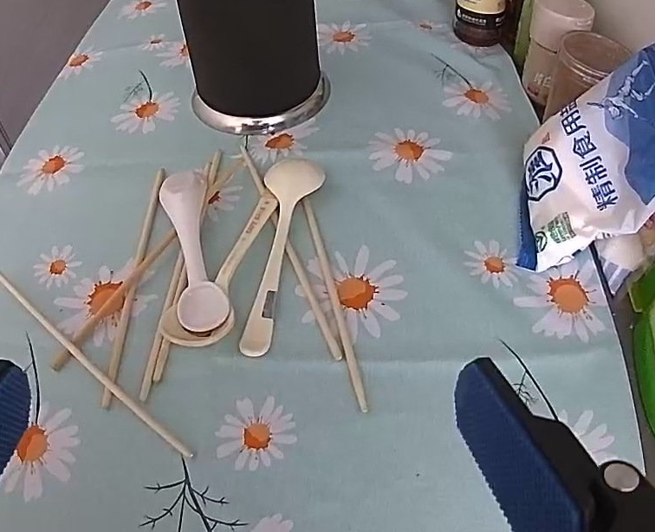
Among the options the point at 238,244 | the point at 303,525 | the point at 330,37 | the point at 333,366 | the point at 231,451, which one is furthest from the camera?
the point at 330,37

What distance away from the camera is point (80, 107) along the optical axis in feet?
1.465

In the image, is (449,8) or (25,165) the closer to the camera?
(25,165)

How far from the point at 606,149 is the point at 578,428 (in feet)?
0.550

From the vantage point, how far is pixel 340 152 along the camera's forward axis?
391 mm

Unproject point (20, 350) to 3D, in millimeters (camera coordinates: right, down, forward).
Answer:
(-190, 57, 292)

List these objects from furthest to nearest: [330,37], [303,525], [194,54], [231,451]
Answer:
[330,37], [194,54], [231,451], [303,525]

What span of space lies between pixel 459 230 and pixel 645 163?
130 mm

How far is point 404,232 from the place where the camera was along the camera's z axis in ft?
1.128

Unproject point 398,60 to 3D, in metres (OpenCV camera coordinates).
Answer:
(0.071, -0.189, 0.470)

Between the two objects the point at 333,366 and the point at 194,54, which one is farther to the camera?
the point at 194,54

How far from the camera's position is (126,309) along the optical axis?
0.308 m

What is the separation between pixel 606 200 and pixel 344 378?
193 mm

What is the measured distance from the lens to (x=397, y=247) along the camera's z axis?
0.336 m

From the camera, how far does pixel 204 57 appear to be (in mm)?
373

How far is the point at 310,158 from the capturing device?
0.388 metres

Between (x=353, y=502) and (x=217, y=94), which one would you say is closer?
(x=353, y=502)

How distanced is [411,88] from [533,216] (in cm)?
17.2

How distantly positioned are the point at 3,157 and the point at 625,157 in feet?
6.725

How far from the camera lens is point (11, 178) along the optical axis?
0.391 m

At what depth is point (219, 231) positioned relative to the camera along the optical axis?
13.71 inches

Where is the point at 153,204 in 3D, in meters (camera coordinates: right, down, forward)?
(-0.123, -0.044, 0.363)

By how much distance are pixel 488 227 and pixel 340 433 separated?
167mm
